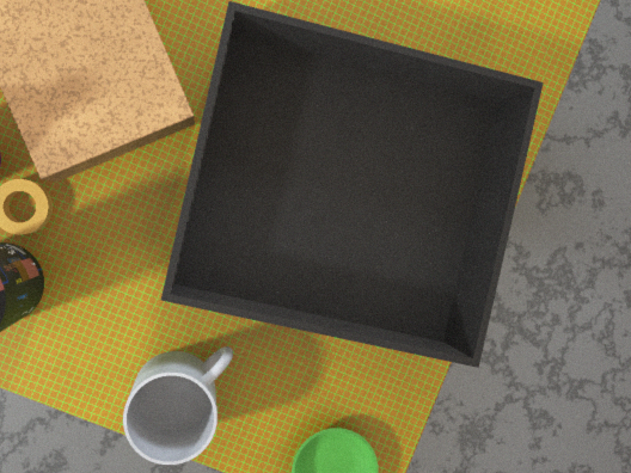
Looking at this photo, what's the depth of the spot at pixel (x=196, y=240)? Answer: Roughly 63.6 centimeters
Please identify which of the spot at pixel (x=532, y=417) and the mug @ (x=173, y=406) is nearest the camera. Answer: The mug @ (x=173, y=406)
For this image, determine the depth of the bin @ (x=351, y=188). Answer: Roughly 66.3 centimeters
